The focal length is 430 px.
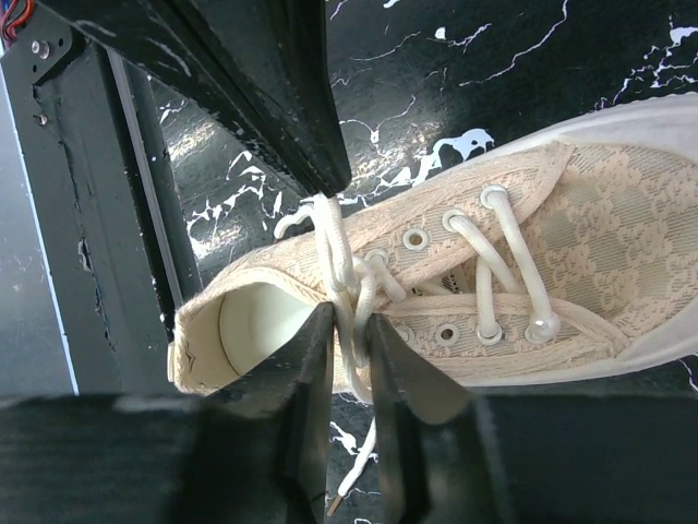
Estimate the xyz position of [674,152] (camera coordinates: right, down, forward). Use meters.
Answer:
(0.096, -0.034, 0.126)

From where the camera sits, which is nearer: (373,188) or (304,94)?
(304,94)

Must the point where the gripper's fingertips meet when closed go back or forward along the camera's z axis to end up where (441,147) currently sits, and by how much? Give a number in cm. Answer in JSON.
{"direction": "forward", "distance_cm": 6.1}

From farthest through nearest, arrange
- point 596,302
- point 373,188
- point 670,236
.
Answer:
point 373,188
point 596,302
point 670,236

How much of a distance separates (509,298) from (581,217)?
0.041 metres

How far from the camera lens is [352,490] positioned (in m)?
0.244

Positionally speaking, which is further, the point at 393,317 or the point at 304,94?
the point at 393,317

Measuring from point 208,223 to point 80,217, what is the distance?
137 mm

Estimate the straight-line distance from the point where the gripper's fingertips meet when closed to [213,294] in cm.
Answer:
6.1

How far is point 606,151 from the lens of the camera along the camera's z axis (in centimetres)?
13.6

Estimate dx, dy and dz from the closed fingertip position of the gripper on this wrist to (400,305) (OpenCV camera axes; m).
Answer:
(0.019, -0.006, 0.004)

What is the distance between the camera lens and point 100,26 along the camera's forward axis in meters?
0.065

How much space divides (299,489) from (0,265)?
47.0cm

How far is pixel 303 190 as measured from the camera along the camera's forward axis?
0.353 ft

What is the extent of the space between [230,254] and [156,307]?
0.080m

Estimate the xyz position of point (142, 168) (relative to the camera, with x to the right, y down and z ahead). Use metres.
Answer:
(-0.156, -0.073, 0.315)

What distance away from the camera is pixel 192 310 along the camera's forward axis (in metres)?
0.177

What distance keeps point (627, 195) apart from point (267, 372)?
12.8cm

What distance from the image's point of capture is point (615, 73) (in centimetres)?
17.5

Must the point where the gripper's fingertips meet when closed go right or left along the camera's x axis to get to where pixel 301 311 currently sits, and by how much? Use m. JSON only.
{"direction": "left", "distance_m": 0.023}

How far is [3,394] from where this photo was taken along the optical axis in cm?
41.2

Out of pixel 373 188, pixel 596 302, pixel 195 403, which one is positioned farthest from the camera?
pixel 373 188

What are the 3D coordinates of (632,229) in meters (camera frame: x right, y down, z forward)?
(0.094, -0.012, 0.142)

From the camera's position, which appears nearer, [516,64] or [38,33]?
[516,64]

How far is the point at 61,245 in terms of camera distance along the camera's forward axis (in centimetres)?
35.3

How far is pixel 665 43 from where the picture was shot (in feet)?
0.547

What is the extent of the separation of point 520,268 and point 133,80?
12.18 inches
